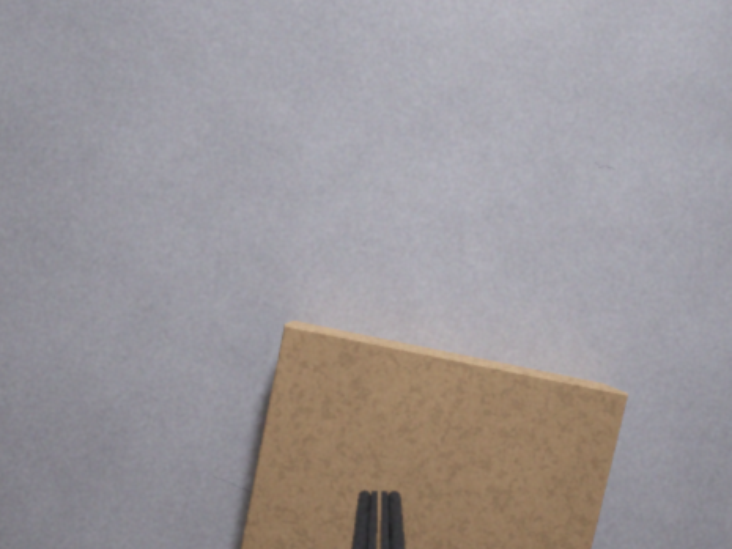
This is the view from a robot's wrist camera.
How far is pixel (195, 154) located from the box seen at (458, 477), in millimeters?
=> 189mm
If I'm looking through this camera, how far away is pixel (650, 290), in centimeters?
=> 20.2cm
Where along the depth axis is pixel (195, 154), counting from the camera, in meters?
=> 0.209m
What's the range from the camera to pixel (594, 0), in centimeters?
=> 20.8cm
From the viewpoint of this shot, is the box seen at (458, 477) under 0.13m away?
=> no
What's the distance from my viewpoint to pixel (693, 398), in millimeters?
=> 199mm
